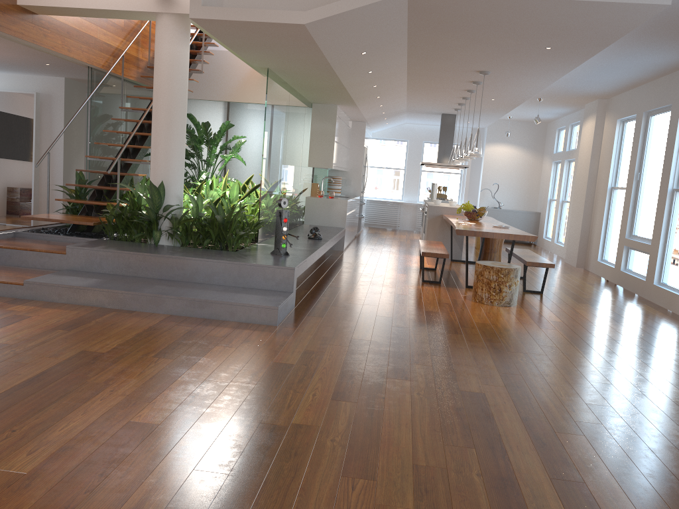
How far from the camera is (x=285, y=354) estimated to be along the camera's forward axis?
12.7 feet

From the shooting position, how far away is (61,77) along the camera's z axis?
29.7 feet

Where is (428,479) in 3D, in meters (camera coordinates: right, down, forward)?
(0.36, 0.91, 2.38)

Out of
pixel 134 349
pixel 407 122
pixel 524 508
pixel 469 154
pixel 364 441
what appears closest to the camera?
pixel 524 508

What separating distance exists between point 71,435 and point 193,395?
668 mm

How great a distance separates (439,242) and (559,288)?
165 cm

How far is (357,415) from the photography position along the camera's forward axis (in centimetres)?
296

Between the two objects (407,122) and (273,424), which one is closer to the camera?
(273,424)

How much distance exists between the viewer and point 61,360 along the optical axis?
3401 mm

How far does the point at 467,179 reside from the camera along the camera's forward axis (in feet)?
45.7

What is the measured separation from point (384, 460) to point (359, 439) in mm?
212

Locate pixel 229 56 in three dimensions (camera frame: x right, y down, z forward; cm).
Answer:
(-183, -330, 978)

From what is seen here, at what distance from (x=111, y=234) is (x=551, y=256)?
7981 millimetres

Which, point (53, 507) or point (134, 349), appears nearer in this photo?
point (53, 507)

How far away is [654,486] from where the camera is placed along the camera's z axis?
2.47 meters

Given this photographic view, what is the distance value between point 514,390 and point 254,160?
739 cm

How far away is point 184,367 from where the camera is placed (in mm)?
3455

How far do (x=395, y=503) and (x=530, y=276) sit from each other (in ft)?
21.7

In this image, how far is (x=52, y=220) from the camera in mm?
5870

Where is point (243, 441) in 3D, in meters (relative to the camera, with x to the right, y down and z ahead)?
(-0.42, 0.82, 2.58)

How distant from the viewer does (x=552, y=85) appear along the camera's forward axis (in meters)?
8.47

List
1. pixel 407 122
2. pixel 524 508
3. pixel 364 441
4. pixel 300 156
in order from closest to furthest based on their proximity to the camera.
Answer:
pixel 524 508 < pixel 364 441 < pixel 300 156 < pixel 407 122

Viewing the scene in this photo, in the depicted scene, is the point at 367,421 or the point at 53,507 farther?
the point at 367,421
